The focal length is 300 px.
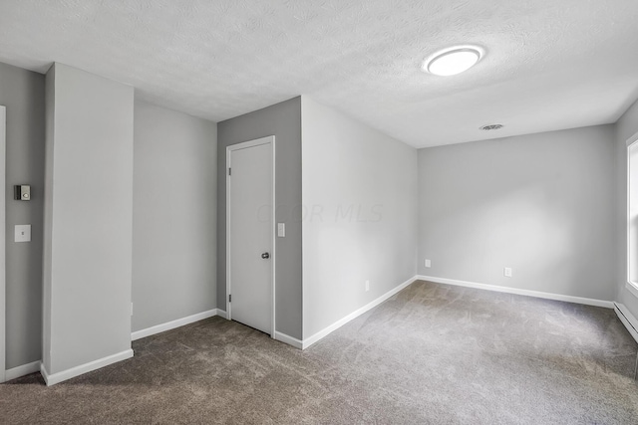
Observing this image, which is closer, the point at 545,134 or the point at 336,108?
the point at 336,108

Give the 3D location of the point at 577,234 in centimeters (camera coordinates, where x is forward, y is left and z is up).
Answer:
(409, -354, -30)

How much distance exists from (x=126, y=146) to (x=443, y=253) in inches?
189

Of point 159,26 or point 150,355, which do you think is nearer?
point 159,26

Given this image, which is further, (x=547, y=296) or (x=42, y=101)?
(x=547, y=296)

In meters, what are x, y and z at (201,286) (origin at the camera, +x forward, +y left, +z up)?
(3.57, 1.40, -0.88)

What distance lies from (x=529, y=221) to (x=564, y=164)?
892 millimetres

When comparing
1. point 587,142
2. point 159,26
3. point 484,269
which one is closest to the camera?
point 159,26

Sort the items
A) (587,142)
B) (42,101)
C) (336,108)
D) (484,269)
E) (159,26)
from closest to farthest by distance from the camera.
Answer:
(159,26) → (42,101) → (336,108) → (587,142) → (484,269)

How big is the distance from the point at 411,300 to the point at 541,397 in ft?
7.20

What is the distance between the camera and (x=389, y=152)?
14.6ft

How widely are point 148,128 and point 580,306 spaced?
18.8 ft

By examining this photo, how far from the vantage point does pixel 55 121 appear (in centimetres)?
221

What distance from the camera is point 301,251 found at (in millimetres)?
2844

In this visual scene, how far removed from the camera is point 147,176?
307 cm

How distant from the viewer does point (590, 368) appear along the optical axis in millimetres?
2438

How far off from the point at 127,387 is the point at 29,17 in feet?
8.03

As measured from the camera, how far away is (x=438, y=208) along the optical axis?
5219 millimetres

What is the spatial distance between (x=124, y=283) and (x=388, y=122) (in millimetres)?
3321

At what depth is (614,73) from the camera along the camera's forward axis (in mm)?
2365

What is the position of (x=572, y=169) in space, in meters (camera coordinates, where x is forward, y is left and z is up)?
(4.11, -3.49, 0.59)

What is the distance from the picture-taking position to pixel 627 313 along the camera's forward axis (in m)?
3.31

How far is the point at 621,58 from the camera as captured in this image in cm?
213
